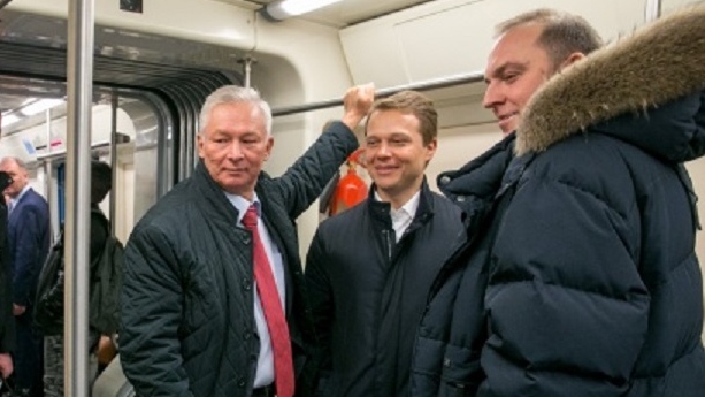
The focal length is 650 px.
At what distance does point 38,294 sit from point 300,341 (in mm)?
2172

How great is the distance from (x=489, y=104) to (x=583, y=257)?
0.52m

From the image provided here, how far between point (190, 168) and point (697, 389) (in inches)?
126

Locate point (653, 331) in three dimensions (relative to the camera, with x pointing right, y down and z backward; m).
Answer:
(0.52, 0.23, -1.11)

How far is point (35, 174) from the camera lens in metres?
8.50

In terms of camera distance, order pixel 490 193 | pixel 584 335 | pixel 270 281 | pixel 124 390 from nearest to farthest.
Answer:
1. pixel 584 335
2. pixel 490 193
3. pixel 270 281
4. pixel 124 390

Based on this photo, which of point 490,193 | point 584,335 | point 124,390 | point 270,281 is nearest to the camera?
point 584,335

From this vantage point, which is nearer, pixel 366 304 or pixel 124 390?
pixel 366 304

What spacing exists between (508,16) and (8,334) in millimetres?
2849

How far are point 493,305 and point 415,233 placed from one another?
107cm

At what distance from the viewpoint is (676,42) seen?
108 cm

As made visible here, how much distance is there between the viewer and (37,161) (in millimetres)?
7727

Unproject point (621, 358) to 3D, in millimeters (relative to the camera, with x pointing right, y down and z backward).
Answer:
(430, 256, -1031)

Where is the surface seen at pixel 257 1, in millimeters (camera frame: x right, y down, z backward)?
(-465, -959, -3145)

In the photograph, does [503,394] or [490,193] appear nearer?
[503,394]

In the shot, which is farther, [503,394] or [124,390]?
[124,390]

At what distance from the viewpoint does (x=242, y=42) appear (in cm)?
316

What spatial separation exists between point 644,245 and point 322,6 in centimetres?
222

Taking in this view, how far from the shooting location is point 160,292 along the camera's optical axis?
177cm

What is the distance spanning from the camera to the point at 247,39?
3180 millimetres

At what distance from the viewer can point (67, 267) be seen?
1432 millimetres

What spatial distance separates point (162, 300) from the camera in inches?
69.4

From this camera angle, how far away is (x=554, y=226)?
1.04m
